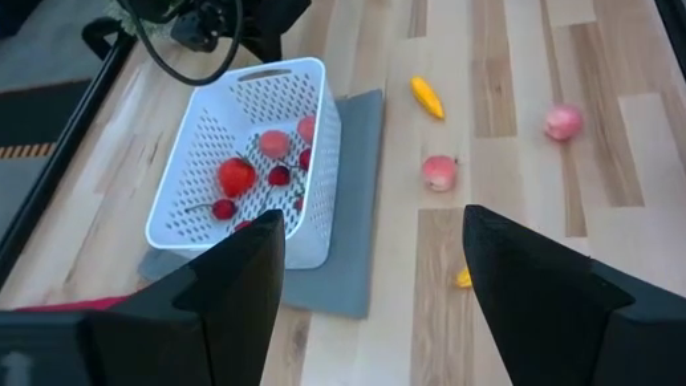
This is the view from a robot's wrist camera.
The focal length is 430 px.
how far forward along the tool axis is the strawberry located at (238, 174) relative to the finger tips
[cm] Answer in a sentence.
Along where the gripper points, the separation between its tips and the strawberry located at (238, 174) is 31 cm.
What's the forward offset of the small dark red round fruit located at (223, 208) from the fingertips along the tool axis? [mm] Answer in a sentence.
Along the gripper's pointing direction, the small dark red round fruit located at (223, 208) lies ahead of the fingertips by 296 mm.
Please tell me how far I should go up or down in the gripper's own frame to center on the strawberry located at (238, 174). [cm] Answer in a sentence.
In the tool frame, the vertical correction needed to align with the strawberry located at (238, 174) is 12 cm down.
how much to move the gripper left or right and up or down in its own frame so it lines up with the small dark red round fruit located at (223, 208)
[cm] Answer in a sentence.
The sideways and vertical offset from the gripper's axis to the small dark red round fruit located at (223, 208) is 12 cm left and 15 cm down.
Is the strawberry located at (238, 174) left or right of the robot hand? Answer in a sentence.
To line up with the strawberry located at (238, 174), the gripper must shift left.
